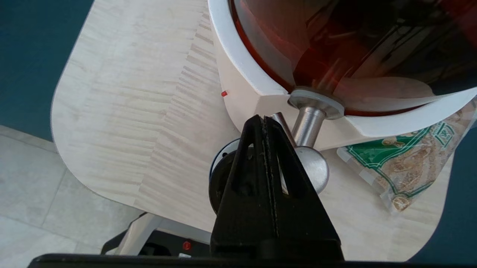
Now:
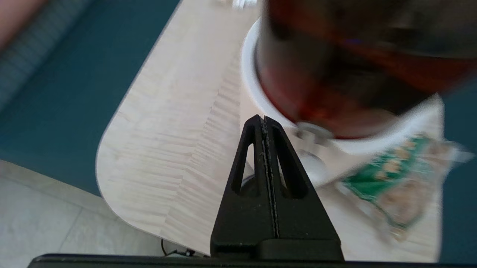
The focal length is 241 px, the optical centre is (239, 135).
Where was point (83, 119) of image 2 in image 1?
[45, 65]
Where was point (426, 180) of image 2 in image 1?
[444, 145]
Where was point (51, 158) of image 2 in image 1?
[14, 111]
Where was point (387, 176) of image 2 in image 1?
[398, 141]
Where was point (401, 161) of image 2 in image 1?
hidden
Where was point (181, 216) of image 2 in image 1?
[157, 185]
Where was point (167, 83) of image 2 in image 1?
[131, 20]
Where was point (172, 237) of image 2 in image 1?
[148, 207]
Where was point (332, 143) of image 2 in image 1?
[346, 120]
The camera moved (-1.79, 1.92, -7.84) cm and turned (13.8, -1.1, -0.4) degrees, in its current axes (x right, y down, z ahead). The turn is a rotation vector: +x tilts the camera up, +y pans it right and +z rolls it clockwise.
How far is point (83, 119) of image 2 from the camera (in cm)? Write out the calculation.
Match in image 1: (45, 65)
Lens distortion: small
Corrected for the turn = (45, 65) rotated by (-13.8, 1.1, 0.4) degrees = (60, 124)
Shift in x = 60 - 83 = -23 px
Pixels from centre = 60 - 239 = -179 px
Depth = (focal length * move right - pixels from centre * move ahead) / shift = (241 * (-1.79) - (-179) * (-7.84)) / (-23) = (-431.39 - 1403.36) / (-23) = -1834.75 / (-23) = 79.8 cm
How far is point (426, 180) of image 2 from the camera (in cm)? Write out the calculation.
Match in image 1: (444, 145)
Lens distortion: small
Corrected for the turn = (444, 145) rotated by (-13.8, 1.1, 0.4) degrees = (461, 207)
Shift in x = 461 - 426 = 35 px
Pixels from centre = 461 - 239 = 222 px
Depth = (focal length * move right - pixels from centre * move ahead) / shift = (241 * (-1.79) - 222 * (-7.84)) / 35 = (-431.39 - (-1740.48)) / 35 = 1309.09 / 35 = 37.4 cm
